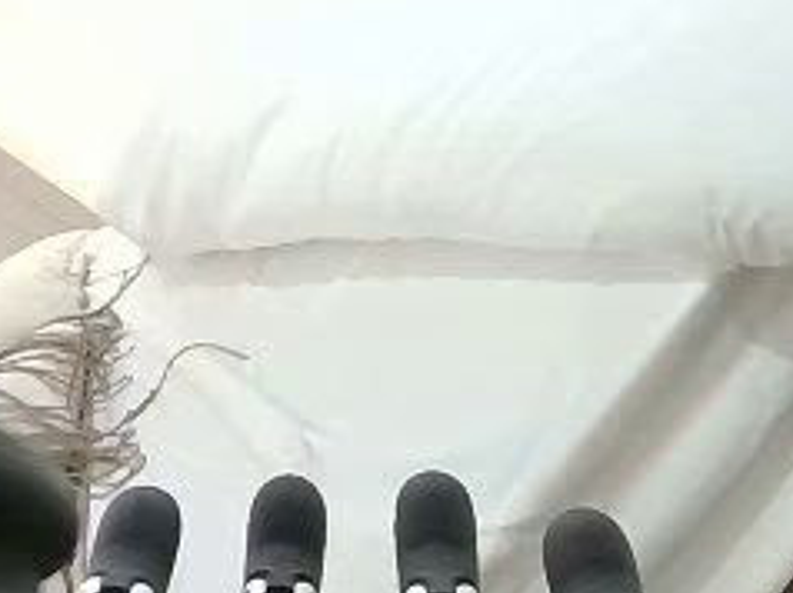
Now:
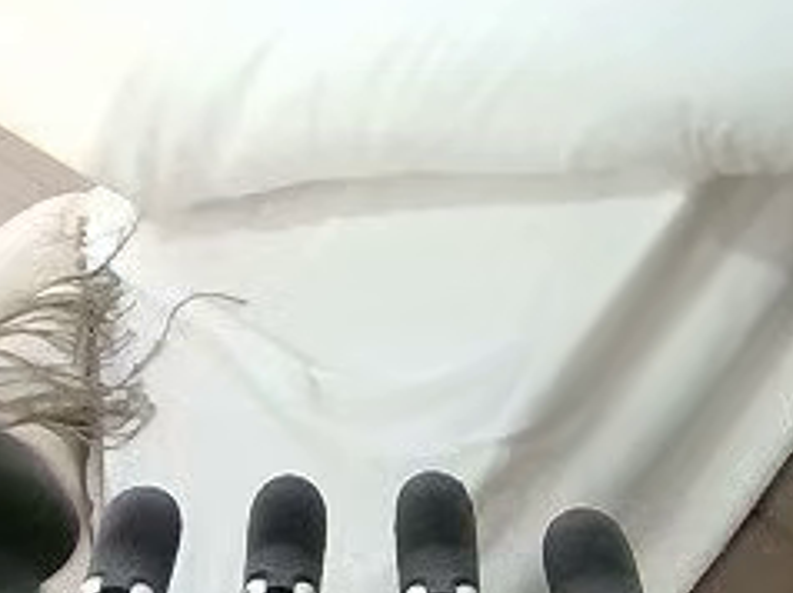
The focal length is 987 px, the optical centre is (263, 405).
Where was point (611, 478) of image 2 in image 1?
hidden
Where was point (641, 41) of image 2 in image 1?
[669, 124]
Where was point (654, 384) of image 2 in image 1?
[665, 479]
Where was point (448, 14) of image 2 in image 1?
[470, 83]
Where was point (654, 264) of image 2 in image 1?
[672, 354]
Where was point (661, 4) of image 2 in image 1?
[692, 88]
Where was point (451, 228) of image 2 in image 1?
[461, 298]
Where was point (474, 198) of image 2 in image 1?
[486, 269]
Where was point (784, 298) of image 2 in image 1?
out of view
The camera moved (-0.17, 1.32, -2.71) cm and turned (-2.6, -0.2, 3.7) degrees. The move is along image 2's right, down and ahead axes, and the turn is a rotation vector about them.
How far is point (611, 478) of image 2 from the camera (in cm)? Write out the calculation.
Match in image 1: hidden, so can't triangulate
Depth by eye ~ 59.2 cm
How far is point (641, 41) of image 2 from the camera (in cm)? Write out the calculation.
Match in image 1: (669, 124)
Lens distortion: small
Without the rotation = (669, 124) rotated by (2.6, 0.2, -3.7) degrees = (658, 48)
Disparity in x = 658 - 641 = 17 px
Pixels from centre = 658 - 263 = 395 px
Depth = (focal length * move right - pixels from centre * move ahead) / disparity = (987 * (-0.17) - 395 * (-2.71)) / 17 = (-167.79 - (-1070.45)) / 17 = 902.66 / 17 = 53.1 cm
